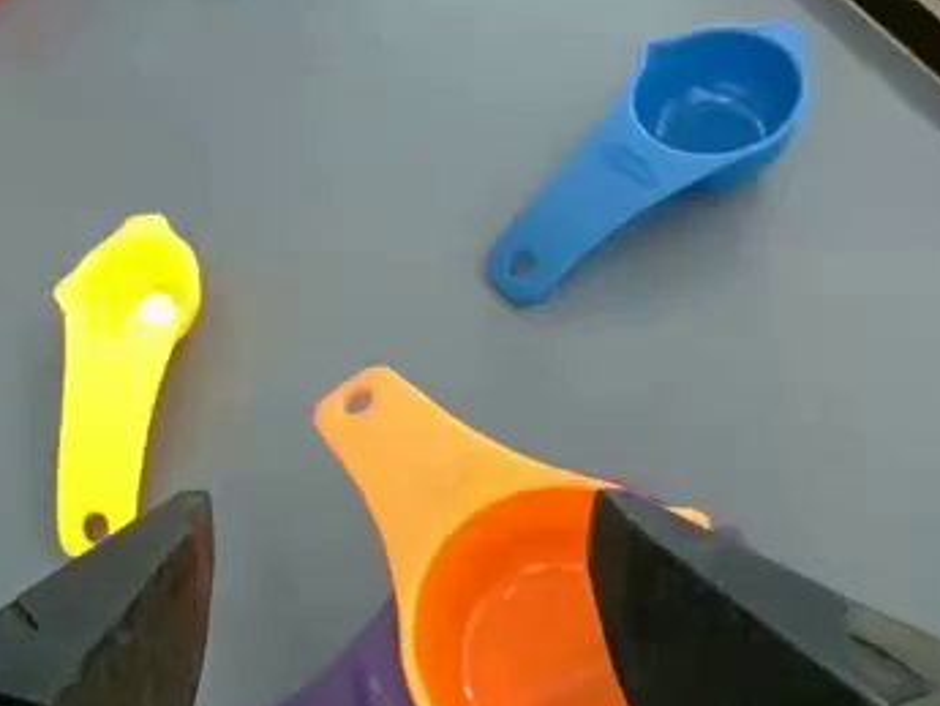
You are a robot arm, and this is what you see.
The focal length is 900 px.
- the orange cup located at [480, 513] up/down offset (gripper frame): Move the gripper 2 inches down.
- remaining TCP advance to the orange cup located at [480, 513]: 4 inches.
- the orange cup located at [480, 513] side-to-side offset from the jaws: Right: 1 inch.
